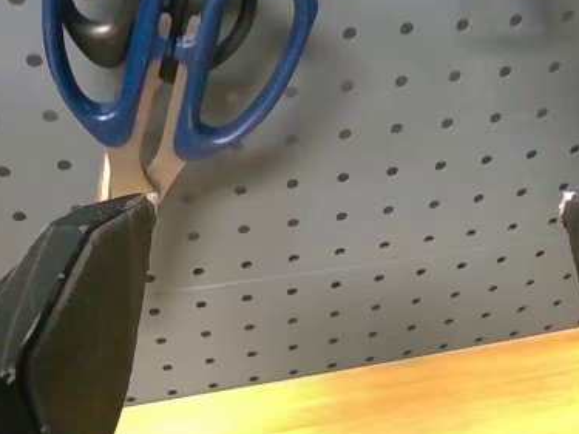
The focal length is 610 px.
[INFO] farthest of the surface at 513,335 and the surface at 37,145: The surface at 513,335
[INFO] farthest of the surface at 394,271 and the surface at 20,181: The surface at 394,271
[INFO] farthest of the surface at 371,74 and the surface at 237,391: The surface at 237,391
[INFO] the surface at 576,138 z-depth: 29 cm
[INFO] Euclidean distance the surface at 513,335 to the surface at 37,145: 31 cm
[INFO] dist the surface at 371,74 to the surface at 237,391: 22 cm
